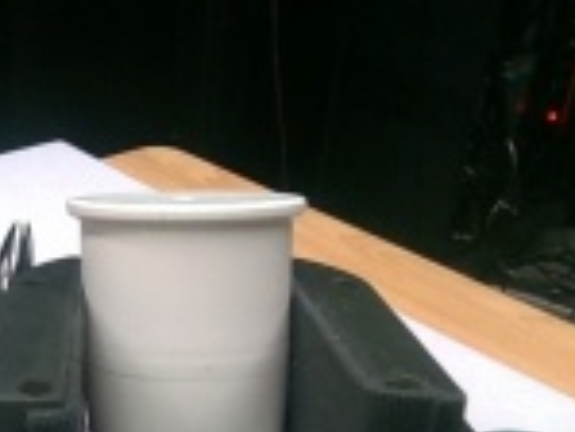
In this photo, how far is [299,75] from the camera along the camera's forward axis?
5.138 ft

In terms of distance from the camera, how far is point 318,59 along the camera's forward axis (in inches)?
62.90

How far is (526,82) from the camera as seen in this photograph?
187.8cm

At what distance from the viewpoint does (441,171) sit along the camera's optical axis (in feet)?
5.345

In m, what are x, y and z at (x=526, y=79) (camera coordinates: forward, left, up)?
(1.875, -0.464, 0.272)

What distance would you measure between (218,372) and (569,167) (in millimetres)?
2045

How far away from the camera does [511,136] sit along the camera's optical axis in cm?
184.2

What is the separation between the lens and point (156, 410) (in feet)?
0.288

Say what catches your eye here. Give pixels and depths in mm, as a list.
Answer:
- white tube (187,260): 86 mm

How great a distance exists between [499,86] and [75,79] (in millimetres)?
925

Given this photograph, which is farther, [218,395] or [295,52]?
[295,52]

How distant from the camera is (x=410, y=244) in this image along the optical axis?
168.4 centimetres

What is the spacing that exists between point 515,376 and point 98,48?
36.94 inches

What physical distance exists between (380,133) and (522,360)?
1.205 metres

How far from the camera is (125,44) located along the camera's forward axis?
1.240 metres

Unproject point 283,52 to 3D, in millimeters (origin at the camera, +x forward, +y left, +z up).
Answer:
(1518, 15, 283)
